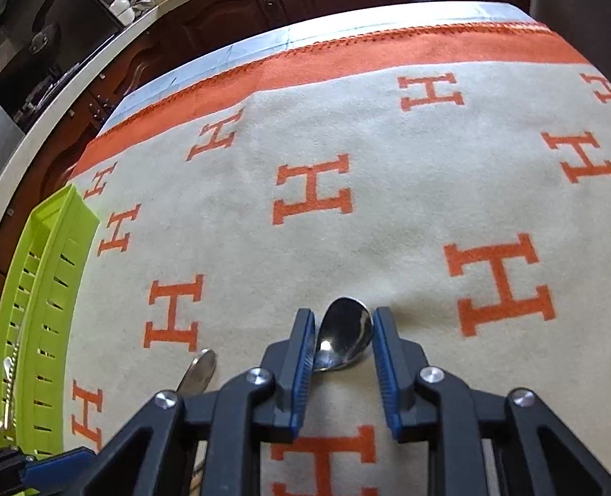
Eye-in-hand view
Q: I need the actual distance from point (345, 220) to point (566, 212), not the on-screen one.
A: They're about 122 mm apart.
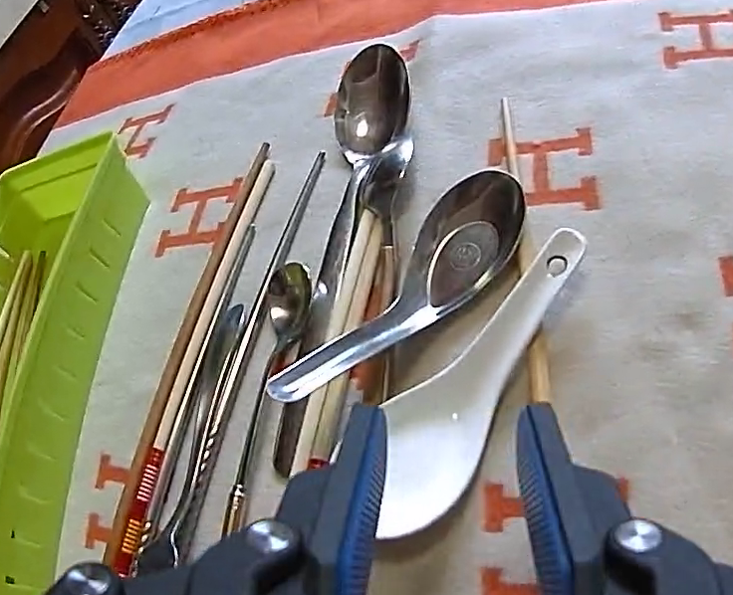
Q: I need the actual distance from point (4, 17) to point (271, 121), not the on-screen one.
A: They're about 396 mm apart.
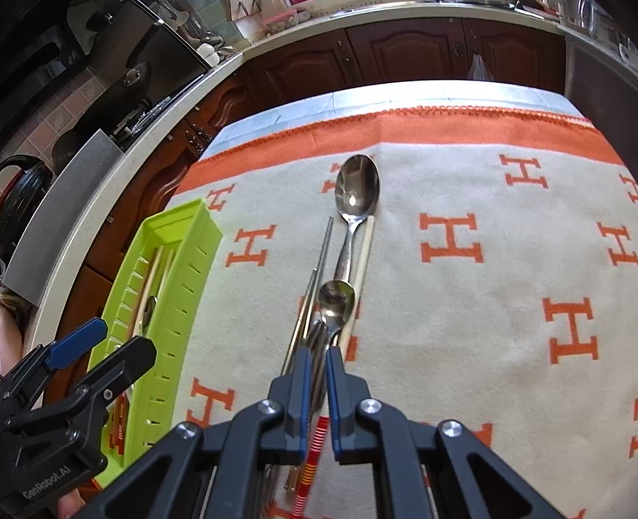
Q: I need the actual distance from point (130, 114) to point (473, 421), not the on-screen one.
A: They're about 978 mm apart.
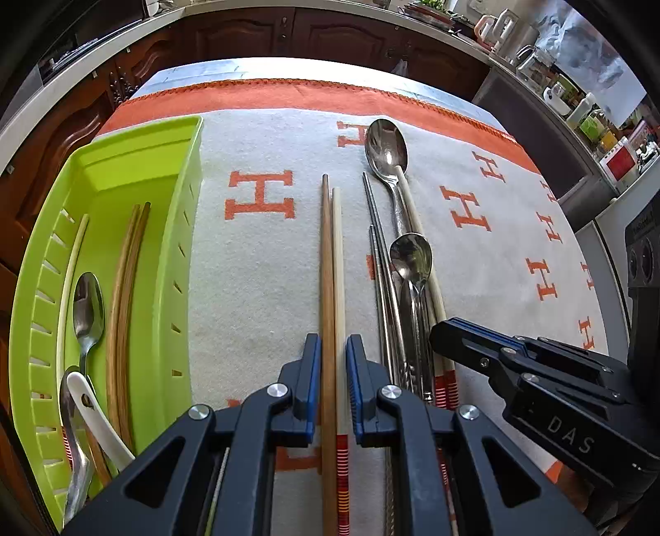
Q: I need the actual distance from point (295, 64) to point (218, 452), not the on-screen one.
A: They're about 438 mm apart.
